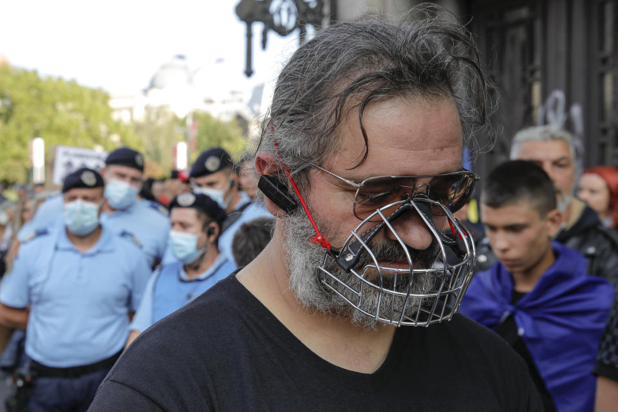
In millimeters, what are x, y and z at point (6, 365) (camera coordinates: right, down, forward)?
(-2666, 1403, 5906)

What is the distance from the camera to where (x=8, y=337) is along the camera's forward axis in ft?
16.8

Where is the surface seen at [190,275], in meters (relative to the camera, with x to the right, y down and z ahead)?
(-0.75, 0.43, 4.21)

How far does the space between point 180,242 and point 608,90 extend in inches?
184

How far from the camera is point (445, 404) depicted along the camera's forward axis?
158cm

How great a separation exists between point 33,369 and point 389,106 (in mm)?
3911

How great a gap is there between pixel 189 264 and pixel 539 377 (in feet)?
7.28

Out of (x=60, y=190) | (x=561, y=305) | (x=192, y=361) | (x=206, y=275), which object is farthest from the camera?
(x=60, y=190)

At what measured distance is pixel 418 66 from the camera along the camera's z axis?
1512mm

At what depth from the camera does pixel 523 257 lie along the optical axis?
3396 mm

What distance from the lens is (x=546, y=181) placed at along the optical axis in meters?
3.64

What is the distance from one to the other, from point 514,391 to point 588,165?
5886mm

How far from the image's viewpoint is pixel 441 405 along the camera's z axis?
1.57m

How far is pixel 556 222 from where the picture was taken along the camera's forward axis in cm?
361

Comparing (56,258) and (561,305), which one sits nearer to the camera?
(561,305)

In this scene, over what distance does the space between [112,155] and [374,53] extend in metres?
5.29

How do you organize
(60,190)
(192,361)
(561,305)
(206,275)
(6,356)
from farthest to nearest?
(60,190)
(6,356)
(206,275)
(561,305)
(192,361)

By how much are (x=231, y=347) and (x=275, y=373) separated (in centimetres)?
11

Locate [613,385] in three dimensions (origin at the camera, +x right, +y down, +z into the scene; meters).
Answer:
(1.06, 0.62, 2.34)

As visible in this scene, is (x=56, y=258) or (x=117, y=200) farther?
(x=117, y=200)

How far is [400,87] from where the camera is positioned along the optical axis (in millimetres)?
1483

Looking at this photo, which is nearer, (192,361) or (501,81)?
(192,361)

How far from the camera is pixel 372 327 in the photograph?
5.22 ft
